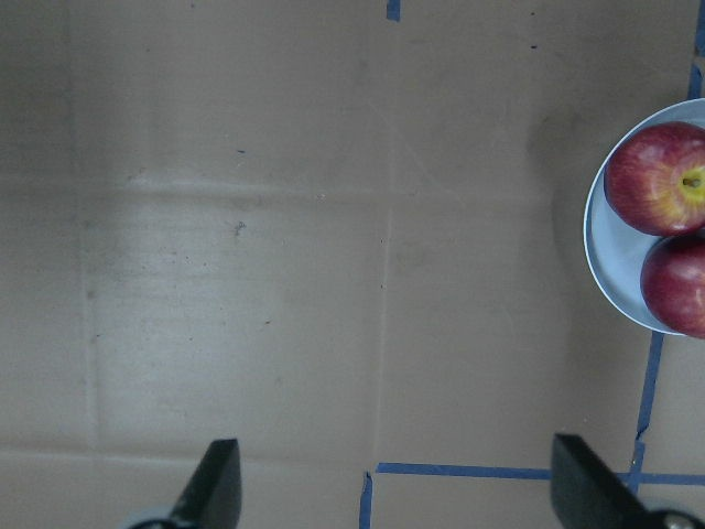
(1) Estimate the sideways and vertical offset of the apple at <654, 171> from the gripper's line of sight. Reply in plain English.
Solution: The in-plane displacement between the gripper axis and the apple at <654, 171> amounts to 18.6 centimetres right and 10.3 centimetres up.
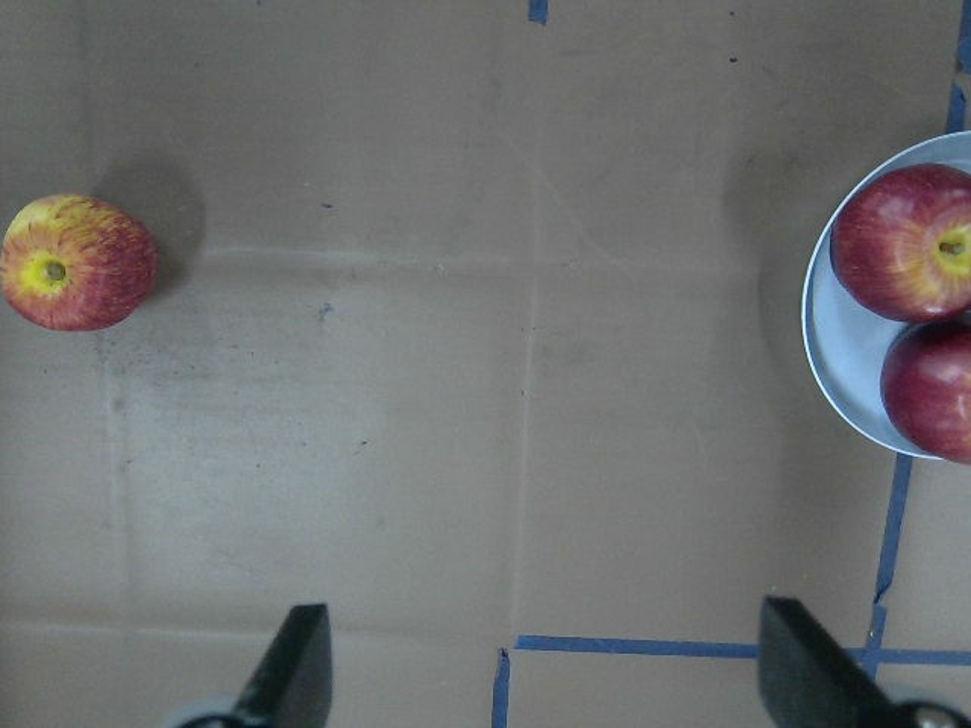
(2) Estimate the sideways and vertical offset of the apple at <79, 261> from the gripper's line of sight. Reply in plain English.
Solution: The in-plane displacement between the gripper axis and the apple at <79, 261> amounts to 21.4 centimetres left and 9.1 centimetres up.
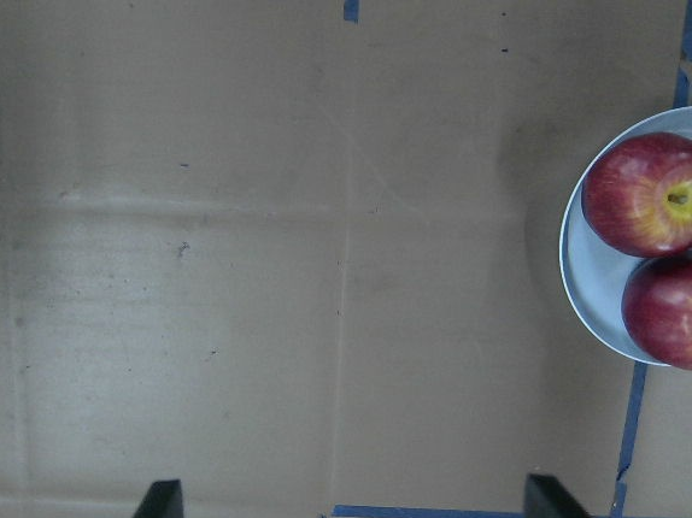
(3) Estimate the sideways and vertical offset of the apple at <637, 187> from the gripper's line of sight. Reply in plain English.
Solution: The in-plane displacement between the gripper axis and the apple at <637, 187> amounts to 18.6 centimetres right and 10.3 centimetres up.
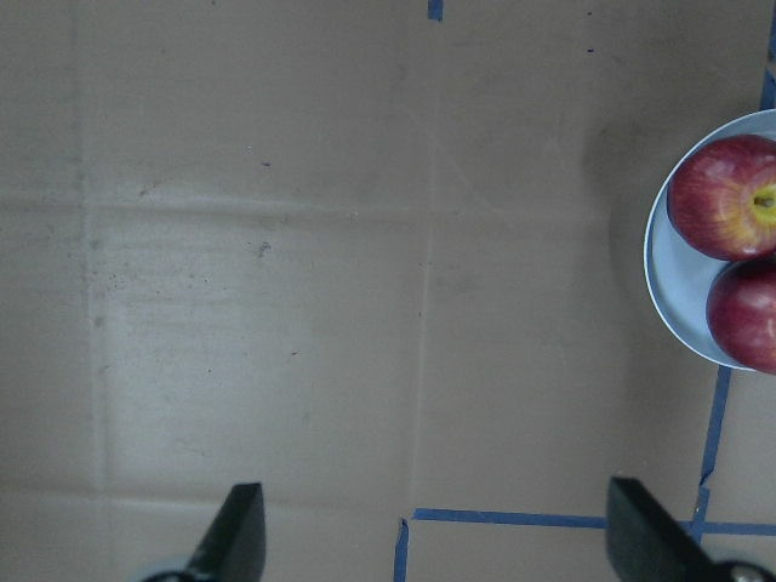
(4) Estimate the sideways and vertical offset of the apple at <723, 187> from the gripper's line of sight. Reply in plain English.
Solution: The in-plane displacement between the gripper axis and the apple at <723, 187> amounts to 18.7 centimetres right and 10.4 centimetres up.
